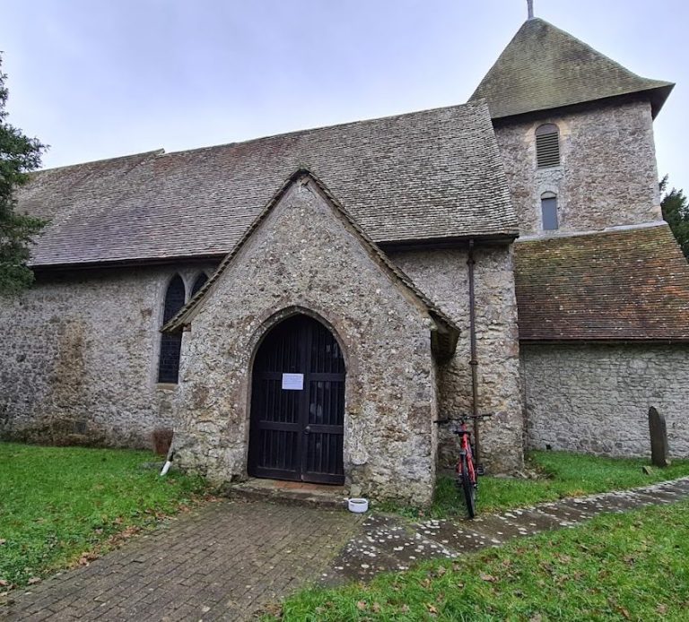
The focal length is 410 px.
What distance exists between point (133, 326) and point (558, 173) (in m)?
16.3

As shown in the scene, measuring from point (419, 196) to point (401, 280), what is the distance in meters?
5.23

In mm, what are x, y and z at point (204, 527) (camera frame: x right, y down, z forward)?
(-1835, 2831, 5340)

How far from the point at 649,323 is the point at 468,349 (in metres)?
5.12

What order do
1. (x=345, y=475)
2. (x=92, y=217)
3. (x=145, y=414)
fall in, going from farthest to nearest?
1. (x=92, y=217)
2. (x=145, y=414)
3. (x=345, y=475)

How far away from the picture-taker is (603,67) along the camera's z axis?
16.8m

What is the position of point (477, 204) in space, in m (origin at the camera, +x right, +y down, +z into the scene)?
(3.24, -2.59, 9.95)

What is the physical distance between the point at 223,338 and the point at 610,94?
17117mm

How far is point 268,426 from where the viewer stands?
7324 millimetres

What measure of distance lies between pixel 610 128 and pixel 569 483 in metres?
14.4

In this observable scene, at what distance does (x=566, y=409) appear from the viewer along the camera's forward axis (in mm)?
10914

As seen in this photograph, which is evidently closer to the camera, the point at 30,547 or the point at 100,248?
the point at 30,547

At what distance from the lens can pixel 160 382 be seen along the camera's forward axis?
1112 centimetres

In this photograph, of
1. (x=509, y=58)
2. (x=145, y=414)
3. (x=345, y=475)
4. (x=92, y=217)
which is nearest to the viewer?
(x=345, y=475)

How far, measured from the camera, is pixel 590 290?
11.8 metres

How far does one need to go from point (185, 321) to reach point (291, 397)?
92.7 inches

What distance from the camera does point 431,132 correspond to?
13.7m

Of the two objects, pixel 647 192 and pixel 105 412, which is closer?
pixel 105 412

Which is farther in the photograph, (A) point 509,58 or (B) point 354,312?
(A) point 509,58

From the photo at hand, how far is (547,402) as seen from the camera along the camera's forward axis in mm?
11109

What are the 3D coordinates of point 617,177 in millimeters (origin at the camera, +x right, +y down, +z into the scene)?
(10205, -4977, 15266)

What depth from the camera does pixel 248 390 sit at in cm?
715

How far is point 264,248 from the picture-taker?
288 inches
